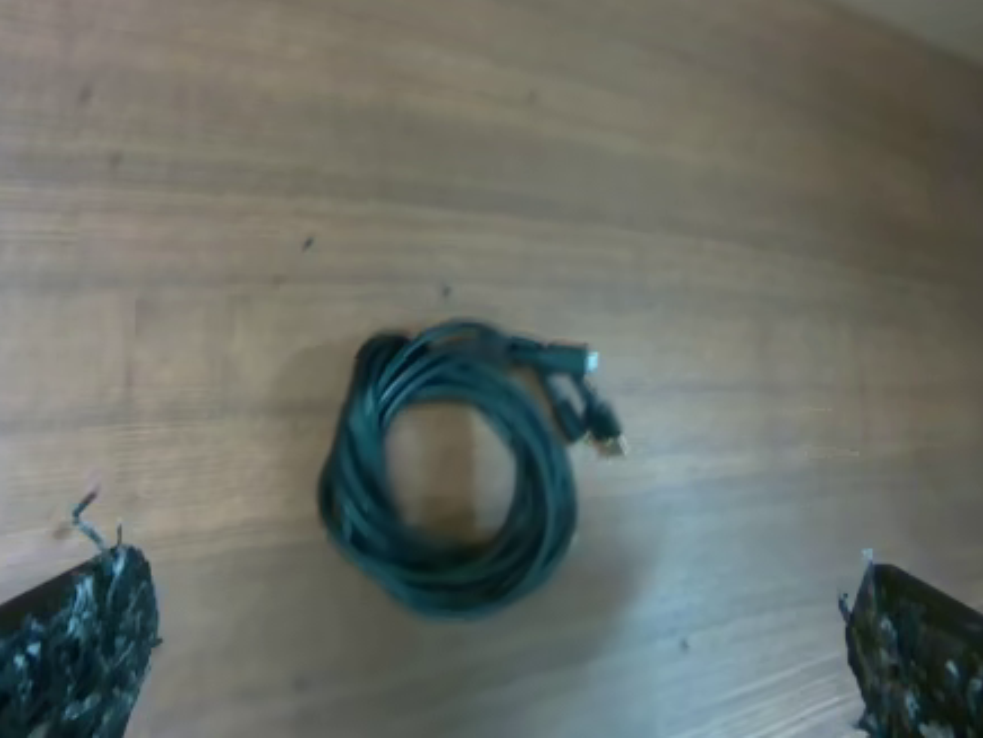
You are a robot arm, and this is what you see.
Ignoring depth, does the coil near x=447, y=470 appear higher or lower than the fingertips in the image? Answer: Higher
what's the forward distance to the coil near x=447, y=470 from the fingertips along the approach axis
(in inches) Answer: 8.2 inches
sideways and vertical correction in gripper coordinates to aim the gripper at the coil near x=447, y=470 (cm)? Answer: Left: 3.0 centimetres / down: 13.6 centimetres
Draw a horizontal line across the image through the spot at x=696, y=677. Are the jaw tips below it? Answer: No
